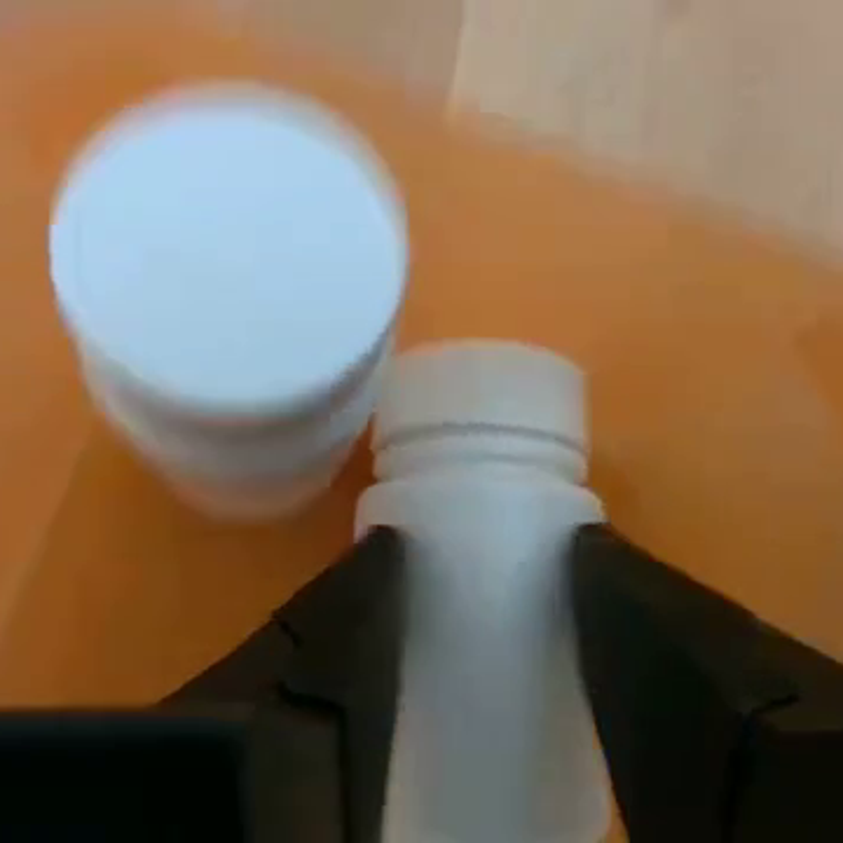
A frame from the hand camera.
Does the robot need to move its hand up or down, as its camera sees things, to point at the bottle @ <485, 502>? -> up
